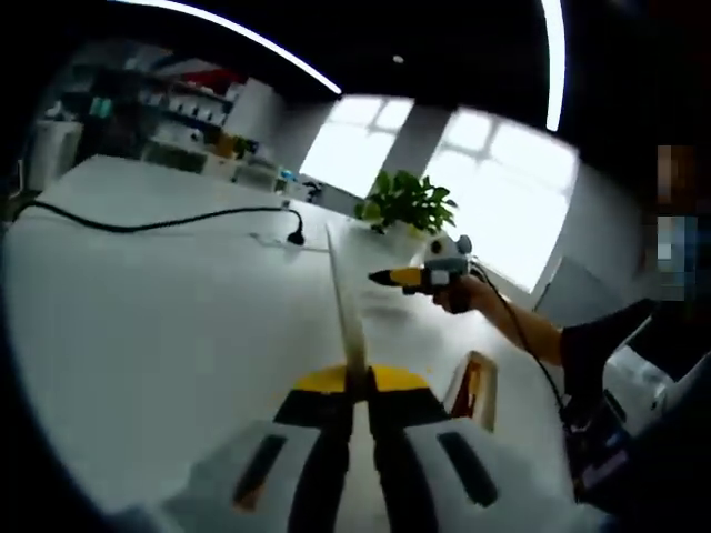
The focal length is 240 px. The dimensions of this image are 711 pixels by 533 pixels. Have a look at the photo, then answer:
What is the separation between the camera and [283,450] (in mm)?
50

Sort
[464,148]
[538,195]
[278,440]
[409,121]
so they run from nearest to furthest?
[278,440]
[538,195]
[464,148]
[409,121]

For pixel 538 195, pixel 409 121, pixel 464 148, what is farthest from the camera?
pixel 409 121

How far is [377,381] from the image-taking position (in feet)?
0.301

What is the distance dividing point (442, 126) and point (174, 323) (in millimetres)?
3323

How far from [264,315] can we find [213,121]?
493.0 centimetres

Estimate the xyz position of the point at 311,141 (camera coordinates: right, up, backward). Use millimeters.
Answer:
(-969, 2336, -3940)

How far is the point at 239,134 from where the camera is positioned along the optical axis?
3.745 metres

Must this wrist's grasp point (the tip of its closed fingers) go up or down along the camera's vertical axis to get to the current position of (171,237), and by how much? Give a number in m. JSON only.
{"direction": "up", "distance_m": 0.085}

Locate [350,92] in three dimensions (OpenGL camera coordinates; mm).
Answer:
(-220, 3186, -3477)

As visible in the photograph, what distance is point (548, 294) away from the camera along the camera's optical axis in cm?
170.2

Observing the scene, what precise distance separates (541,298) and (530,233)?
721mm

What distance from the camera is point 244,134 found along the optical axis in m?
3.844

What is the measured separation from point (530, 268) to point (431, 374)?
2491mm

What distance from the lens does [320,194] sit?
326.0cm

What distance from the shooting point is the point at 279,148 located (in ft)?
14.665

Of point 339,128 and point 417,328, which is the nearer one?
point 417,328

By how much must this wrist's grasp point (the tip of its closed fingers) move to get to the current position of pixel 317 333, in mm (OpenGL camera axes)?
(-41, -17, -91)

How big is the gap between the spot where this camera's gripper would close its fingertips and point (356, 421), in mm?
59

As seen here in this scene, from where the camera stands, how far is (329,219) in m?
0.964

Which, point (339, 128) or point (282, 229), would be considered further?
point (339, 128)

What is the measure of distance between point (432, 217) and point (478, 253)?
1685 mm

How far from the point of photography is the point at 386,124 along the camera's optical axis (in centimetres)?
309.1

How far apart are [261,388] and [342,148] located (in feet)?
12.965

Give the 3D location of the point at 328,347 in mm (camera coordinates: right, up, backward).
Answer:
(-31, -76, -203)

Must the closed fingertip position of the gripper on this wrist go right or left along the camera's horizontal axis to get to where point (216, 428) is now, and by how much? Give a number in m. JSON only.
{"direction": "left", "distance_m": 0.074}

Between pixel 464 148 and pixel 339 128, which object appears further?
pixel 339 128
